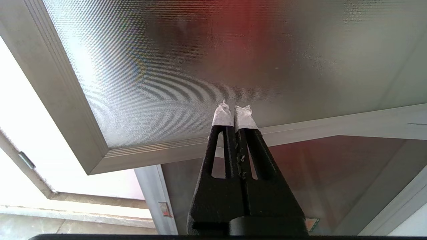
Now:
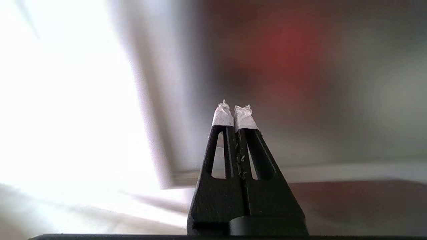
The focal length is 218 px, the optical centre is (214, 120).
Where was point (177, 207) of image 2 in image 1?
[133, 198]
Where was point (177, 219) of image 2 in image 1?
[133, 210]
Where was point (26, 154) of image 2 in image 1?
out of view
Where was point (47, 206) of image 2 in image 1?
out of view
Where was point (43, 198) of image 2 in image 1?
out of view
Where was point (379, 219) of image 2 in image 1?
[337, 180]
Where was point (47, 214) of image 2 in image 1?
out of view
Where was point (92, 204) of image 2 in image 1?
[28, 209]
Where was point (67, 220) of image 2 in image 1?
out of view
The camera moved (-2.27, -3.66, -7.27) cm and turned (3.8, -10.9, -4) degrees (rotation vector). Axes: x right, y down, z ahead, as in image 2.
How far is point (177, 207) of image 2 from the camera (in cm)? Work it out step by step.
In image 1: (133, 198)
Lens distortion: small
Without the rotation = (133, 198) rotated by (-3.8, 10.9, 4) degrees = (171, 206)
Disparity in x = 171 - 177 = -6 px, too small to triangulate
Depth by eye ≈ 115.0 cm
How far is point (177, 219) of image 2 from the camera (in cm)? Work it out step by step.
In image 1: (133, 210)
Lens distortion: small
Without the rotation = (133, 210) rotated by (-3.8, 10.9, 4) degrees = (170, 218)
Disparity in x = 170 - 177 = -7 px, too small to triangulate
Depth by eye ≈ 116.0 cm
